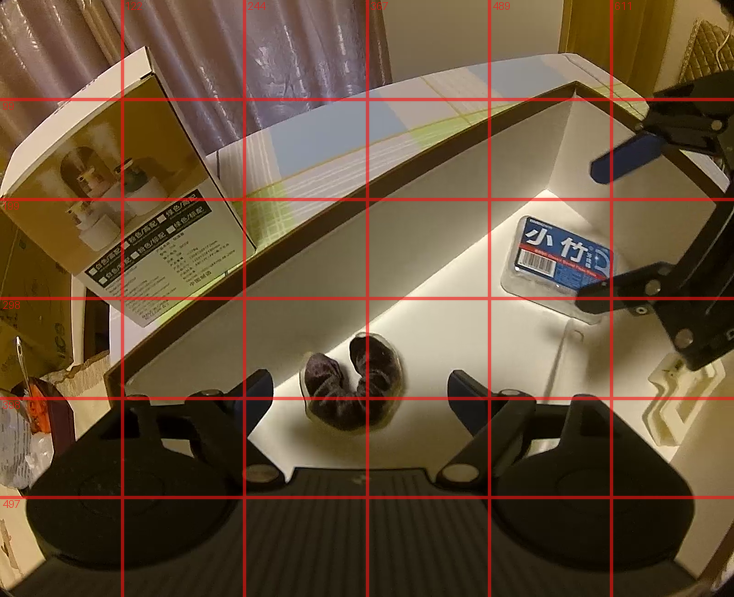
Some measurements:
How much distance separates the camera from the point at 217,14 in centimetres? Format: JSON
{"value_cm": 78.2}
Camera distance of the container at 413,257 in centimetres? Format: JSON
{"value_cm": 20.9}
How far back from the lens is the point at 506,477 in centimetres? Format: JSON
{"value_cm": 5.5}
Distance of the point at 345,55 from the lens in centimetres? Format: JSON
{"value_cm": 107.9}
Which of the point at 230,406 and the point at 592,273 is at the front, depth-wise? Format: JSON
{"value": "point at 230,406"}
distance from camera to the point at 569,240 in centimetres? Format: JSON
{"value_cm": 21.2}
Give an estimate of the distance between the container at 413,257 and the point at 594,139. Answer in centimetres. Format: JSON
{"value_cm": 17.3}
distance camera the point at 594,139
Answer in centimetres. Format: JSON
{"value_cm": 19.5}
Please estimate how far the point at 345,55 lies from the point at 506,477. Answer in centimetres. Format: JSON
{"value_cm": 138.8}
